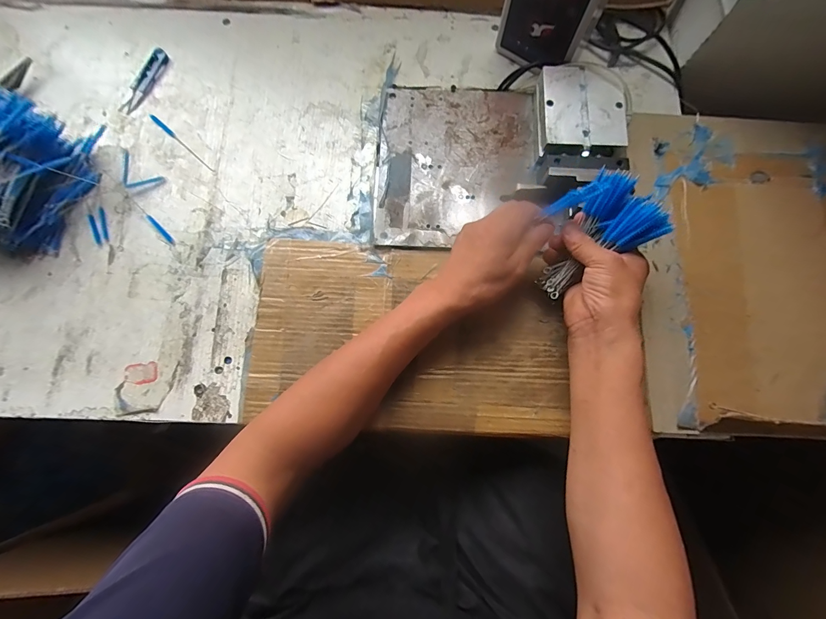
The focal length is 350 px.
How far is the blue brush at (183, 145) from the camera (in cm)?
46.7
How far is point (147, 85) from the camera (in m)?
0.479
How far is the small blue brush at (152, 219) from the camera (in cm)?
43.6
